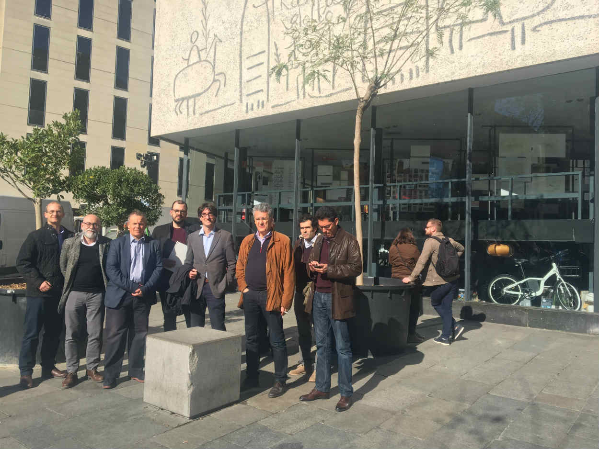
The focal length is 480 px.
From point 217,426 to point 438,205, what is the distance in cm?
694

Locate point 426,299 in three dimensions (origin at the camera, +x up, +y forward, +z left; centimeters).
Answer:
(-143, 923, -243)

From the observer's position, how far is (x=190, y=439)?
3.84m

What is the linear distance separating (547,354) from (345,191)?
247 inches

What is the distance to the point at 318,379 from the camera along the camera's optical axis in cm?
470

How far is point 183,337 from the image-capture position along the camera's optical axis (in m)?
4.57

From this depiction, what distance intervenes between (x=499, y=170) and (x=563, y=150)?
1.11m

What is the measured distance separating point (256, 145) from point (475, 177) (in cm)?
640

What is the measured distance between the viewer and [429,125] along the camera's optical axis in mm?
11062

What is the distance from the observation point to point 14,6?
27.8 m

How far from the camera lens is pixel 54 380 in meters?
5.46

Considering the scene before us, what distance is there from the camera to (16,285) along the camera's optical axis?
23.3 ft

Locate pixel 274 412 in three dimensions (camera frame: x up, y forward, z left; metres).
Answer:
(-1.72, 4.41, 0.23)

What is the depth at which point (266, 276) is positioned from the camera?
493 centimetres

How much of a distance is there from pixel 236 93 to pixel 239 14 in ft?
6.11

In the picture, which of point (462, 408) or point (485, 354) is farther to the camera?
point (485, 354)

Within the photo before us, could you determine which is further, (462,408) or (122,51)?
(122,51)

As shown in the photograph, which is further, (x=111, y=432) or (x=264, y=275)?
(x=264, y=275)

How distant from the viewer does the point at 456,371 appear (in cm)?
559

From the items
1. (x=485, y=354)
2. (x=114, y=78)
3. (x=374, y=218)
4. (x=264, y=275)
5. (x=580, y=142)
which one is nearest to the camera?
(x=264, y=275)

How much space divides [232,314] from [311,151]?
5.11m

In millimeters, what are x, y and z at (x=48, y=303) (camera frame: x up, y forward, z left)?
(-889, 5418, 2818)

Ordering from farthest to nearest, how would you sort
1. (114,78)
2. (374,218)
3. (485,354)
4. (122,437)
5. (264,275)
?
(114,78) > (374,218) > (485,354) > (264,275) > (122,437)
